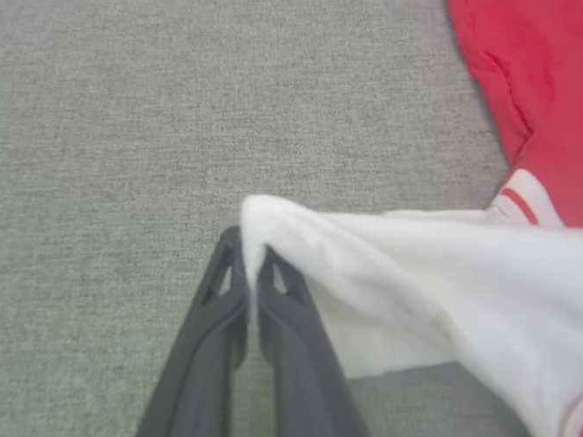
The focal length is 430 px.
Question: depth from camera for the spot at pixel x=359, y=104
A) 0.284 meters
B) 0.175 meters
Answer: B) 0.175 meters

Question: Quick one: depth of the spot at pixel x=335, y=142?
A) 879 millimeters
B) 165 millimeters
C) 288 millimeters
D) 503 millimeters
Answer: B) 165 millimeters

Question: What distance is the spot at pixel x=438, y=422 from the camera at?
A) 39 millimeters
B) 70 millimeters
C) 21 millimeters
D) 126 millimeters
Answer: D) 126 millimeters

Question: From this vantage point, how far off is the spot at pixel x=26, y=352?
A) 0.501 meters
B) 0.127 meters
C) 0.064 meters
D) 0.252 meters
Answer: B) 0.127 meters

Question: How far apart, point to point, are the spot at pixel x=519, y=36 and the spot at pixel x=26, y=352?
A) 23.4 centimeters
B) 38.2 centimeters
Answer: A) 23.4 centimeters

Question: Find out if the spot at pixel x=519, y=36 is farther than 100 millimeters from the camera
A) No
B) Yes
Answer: B) Yes

